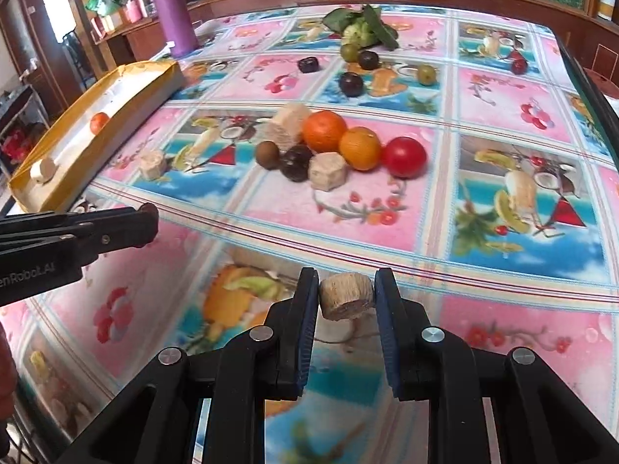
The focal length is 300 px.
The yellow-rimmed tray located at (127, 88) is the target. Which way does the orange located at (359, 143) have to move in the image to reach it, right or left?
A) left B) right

A

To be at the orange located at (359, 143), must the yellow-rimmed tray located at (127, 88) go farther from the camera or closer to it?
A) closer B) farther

A

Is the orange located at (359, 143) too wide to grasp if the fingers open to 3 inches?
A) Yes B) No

B

